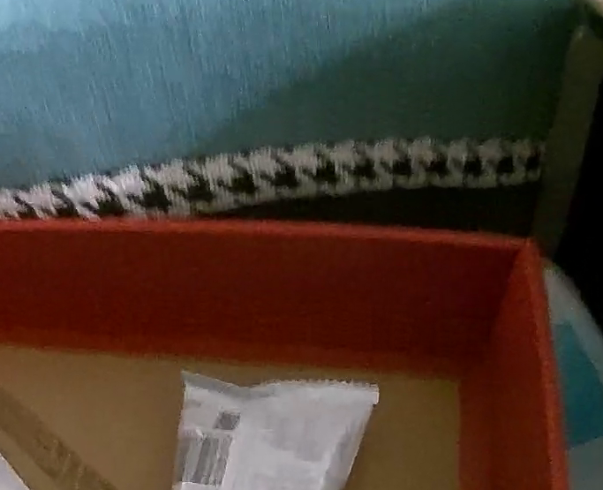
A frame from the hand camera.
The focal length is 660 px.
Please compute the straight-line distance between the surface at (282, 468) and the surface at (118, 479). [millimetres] Roughly 72 millimetres
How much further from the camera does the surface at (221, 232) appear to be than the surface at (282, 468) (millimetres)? Roughly 33 millimetres
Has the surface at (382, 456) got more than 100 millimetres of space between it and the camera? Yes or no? Yes
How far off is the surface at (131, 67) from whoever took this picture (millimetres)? Roughly 236 millimetres
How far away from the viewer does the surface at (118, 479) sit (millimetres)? Roughly 230 millimetres
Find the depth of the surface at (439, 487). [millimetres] Roughly 224 millimetres
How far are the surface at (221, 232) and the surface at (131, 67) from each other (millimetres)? Roughly 72 millimetres
